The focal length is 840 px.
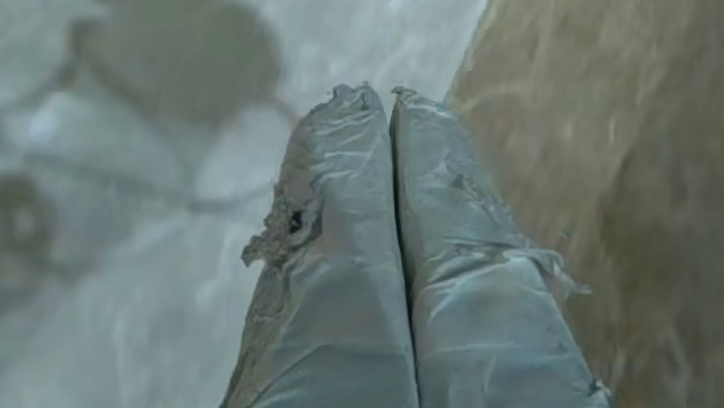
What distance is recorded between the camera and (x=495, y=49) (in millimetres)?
651

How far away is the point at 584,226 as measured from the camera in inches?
20.23

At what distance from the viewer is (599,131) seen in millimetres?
525

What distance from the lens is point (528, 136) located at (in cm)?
58.6
